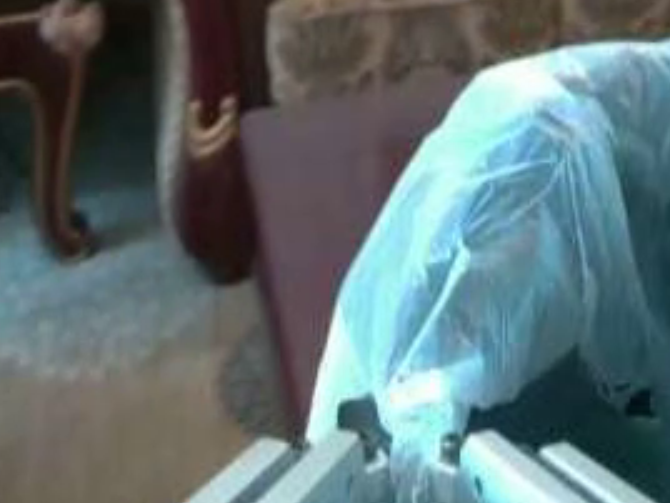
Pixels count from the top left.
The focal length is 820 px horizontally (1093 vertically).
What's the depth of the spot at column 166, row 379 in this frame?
Somewhere near 143.1 centimeters.
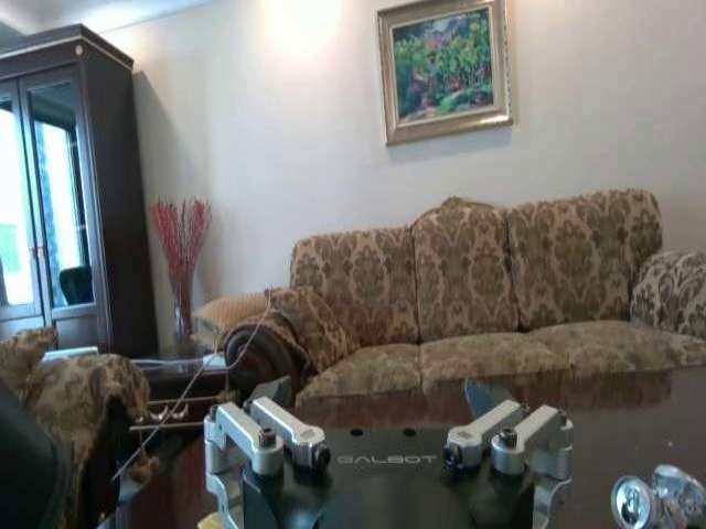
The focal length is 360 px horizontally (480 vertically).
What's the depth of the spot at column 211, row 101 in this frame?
Somewhere near 251.2 centimeters.
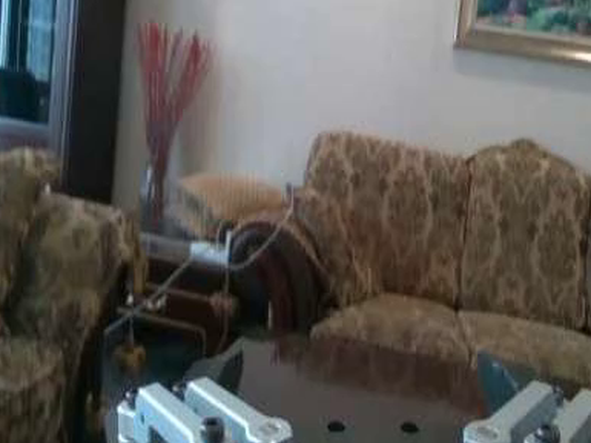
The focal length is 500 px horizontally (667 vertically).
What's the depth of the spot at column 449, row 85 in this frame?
Somewhere near 243.3 centimeters.
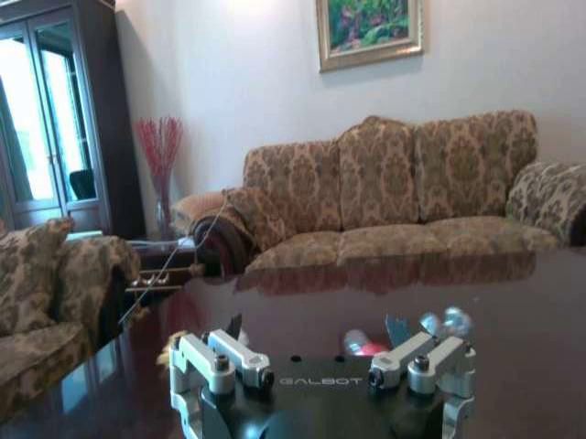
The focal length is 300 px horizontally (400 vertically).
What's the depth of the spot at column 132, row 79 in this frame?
Somewhere near 269.5 centimeters.
